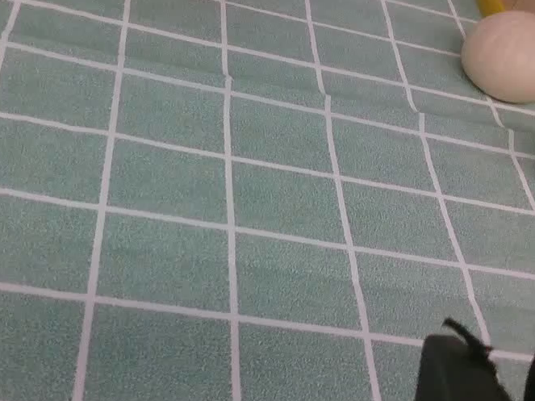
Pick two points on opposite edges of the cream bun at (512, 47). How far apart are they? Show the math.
True size ≈ 4.8 cm
Endpoints: (512, 10), (512, 102)
Apparent size = 102 - 10 = 92 px
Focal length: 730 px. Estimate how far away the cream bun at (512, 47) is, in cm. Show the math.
Depth = focal length × true size / apparent size = 730 × 4.8 / 92 = 38.1 cm
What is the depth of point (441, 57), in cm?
39.9
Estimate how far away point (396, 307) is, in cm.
26.7
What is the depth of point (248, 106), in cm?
32.2
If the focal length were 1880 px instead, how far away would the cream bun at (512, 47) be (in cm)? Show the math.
Depth = focal length × true size / apparent size = 1880 × 4.8 / 92 = 98.1 cm
